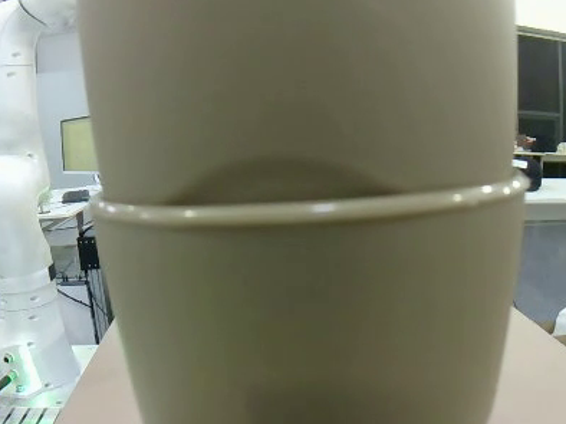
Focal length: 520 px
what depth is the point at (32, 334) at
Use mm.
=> Looks like 763 mm.
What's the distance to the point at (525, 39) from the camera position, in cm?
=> Looks like 575.8 cm.
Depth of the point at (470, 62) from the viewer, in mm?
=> The camera is 67 mm from the point at (470, 62).
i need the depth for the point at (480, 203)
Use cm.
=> 6.9 cm, roughly.
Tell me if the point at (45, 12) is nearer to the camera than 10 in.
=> No
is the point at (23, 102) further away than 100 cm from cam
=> No
